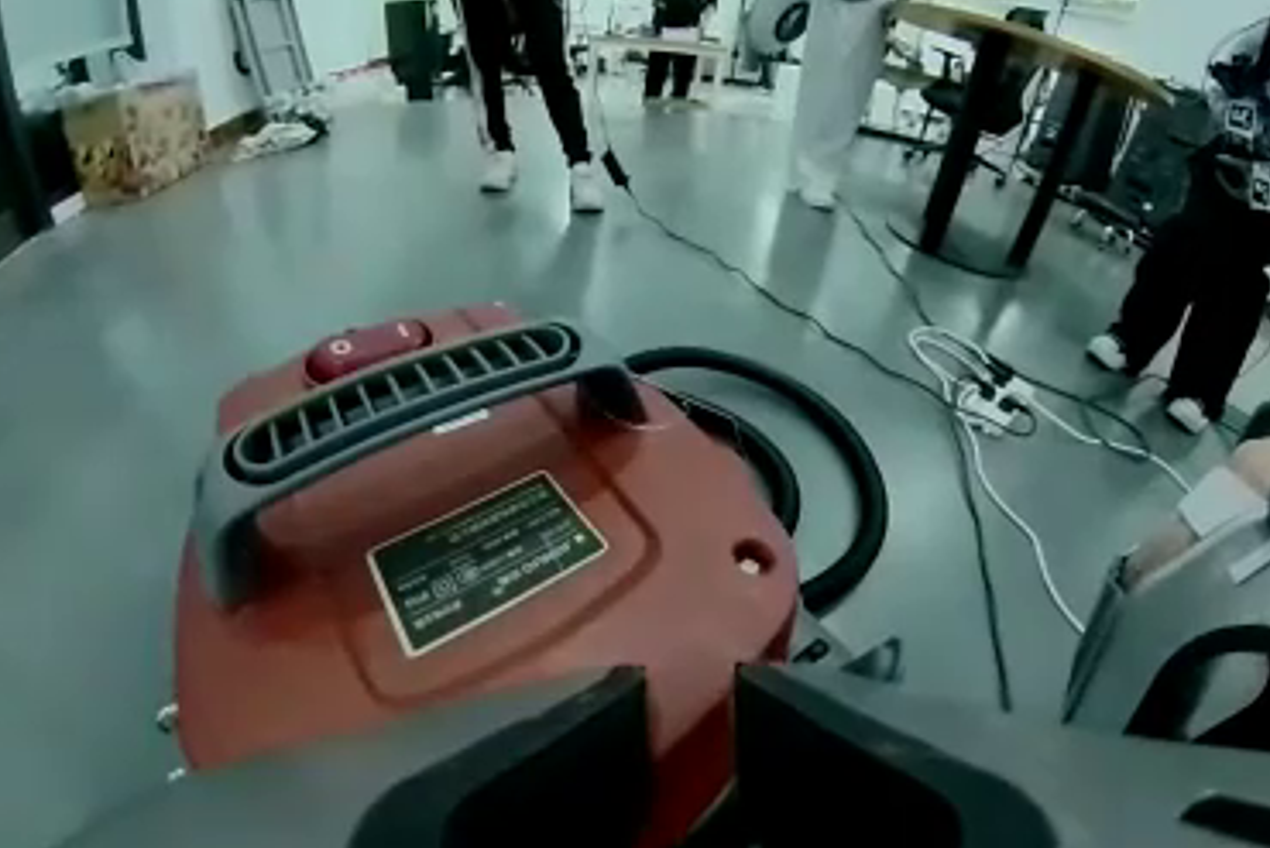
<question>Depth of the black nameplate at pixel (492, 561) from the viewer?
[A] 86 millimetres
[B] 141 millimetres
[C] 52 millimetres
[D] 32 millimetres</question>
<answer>B</answer>
